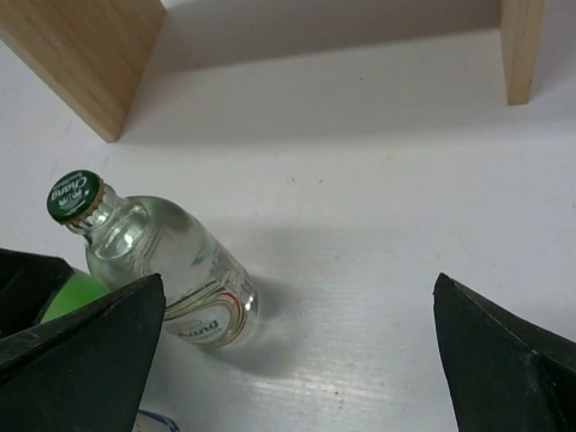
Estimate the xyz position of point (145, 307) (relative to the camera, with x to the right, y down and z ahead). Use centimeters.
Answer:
(-4.1, 2.7, 13.9)

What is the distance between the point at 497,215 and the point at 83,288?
0.912 ft

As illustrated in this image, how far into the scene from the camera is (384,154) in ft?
1.24

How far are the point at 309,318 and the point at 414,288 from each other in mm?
76

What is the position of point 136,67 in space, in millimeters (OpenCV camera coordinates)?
(-163, -159, 519)

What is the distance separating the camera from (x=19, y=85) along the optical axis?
597 mm

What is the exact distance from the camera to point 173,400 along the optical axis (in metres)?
0.33

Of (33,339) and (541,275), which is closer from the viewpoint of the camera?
(33,339)

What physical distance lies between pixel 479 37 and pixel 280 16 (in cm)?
20.9

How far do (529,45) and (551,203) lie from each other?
10.9 cm

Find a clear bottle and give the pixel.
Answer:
[166, 270]

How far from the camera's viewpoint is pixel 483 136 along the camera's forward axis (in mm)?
357

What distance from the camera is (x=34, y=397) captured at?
0.09 metres

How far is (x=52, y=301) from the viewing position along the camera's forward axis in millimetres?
270

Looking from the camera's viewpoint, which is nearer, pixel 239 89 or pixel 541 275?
pixel 541 275

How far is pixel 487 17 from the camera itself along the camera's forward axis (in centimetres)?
41.5

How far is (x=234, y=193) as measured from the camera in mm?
407

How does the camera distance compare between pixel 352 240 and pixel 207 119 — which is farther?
pixel 207 119
